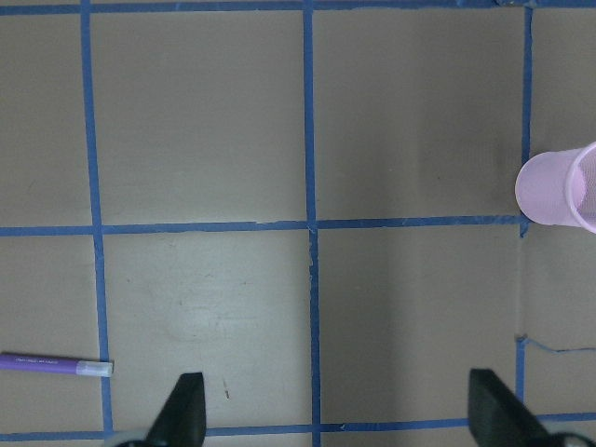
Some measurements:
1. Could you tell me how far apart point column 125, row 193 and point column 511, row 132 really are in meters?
Approx. 0.439 m.
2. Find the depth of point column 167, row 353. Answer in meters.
Approx. 0.496 m.
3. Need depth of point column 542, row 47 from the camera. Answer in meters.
Approx. 0.480 m.
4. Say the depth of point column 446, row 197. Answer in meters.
Approx. 0.490 m.
